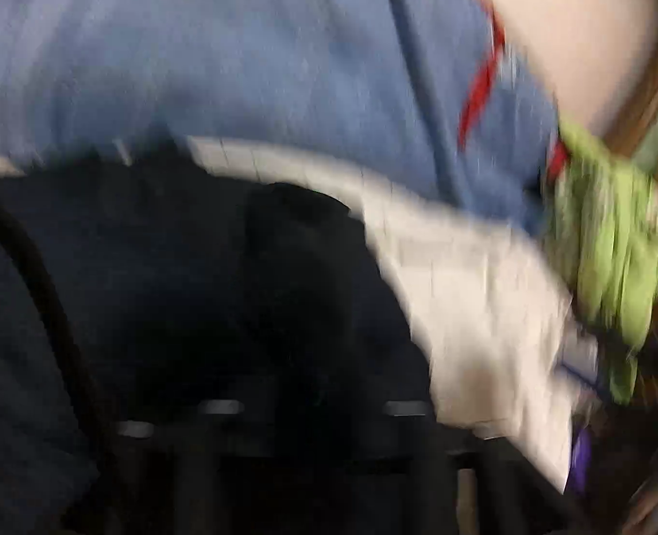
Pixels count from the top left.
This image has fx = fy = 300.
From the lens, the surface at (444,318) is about thirty-one centimetres away.
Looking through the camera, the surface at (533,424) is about twenty-six centimetres away.
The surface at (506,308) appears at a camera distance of thirty-six centimetres.
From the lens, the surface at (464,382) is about twenty-six centimetres away.
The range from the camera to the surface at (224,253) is twenty centimetres.
